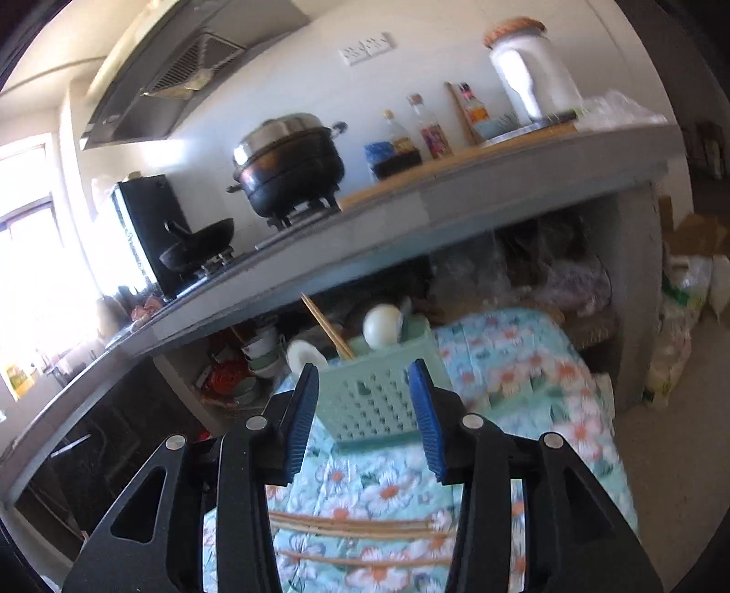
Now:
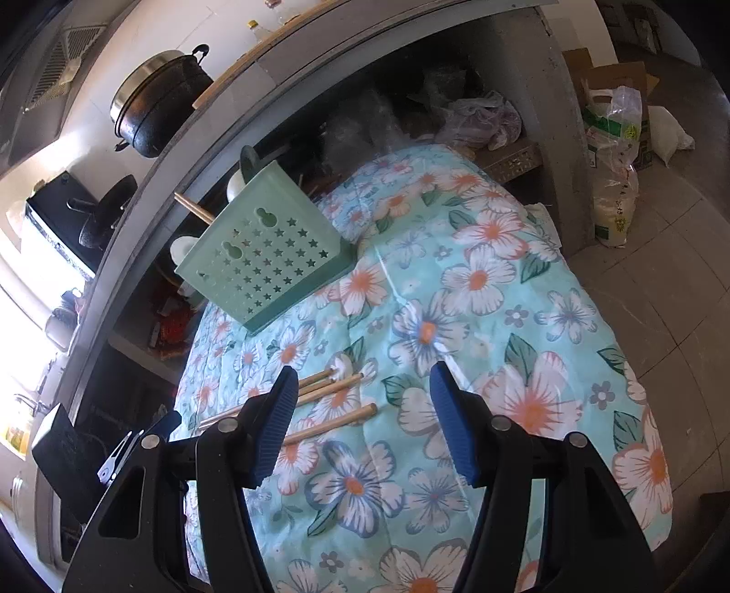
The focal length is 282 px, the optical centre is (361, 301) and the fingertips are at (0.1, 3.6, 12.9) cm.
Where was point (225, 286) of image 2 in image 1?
[337, 409]
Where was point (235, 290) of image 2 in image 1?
[346, 416]
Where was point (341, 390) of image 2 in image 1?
[438, 538]
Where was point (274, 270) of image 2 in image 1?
[393, 416]
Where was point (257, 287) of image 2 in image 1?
[369, 422]
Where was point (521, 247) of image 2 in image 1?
[597, 451]
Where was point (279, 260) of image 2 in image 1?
[402, 410]
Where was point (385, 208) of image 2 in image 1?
[497, 381]
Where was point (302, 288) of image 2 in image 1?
[410, 436]
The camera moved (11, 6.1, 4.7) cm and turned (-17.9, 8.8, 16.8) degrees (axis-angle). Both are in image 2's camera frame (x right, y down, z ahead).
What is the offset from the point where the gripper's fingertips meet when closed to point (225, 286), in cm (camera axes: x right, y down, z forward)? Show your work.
Match in image 1: (337, 409)
Lens distortion: too large to triangulate
Depth ≈ 32.0 cm
Right of the camera ≈ -17.0 cm
Down from the camera ≈ -1.9 cm
From the fingertips = (right, down, depth) - fingertips = (-17.0, -1.9, 32.0) - (0.1, 3.6, 12.9) = (-17.1, -5.5, 19.1) cm
Is that point where the fingertips would close? no
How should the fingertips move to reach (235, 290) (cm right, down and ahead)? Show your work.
Match in image 1: (346, 416)
Lens distortion: too large to triangulate
Depth ≈ 32.4 cm
Right of the camera ≈ -15.6 cm
Down from the camera ≈ -1.4 cm
From the fingertips = (right, down, depth) - fingertips = (-15.6, -1.4, 32.4) - (0.1, 3.6, 12.9) = (-15.7, -5.0, 19.5) cm
Is that point where the fingertips would close? no
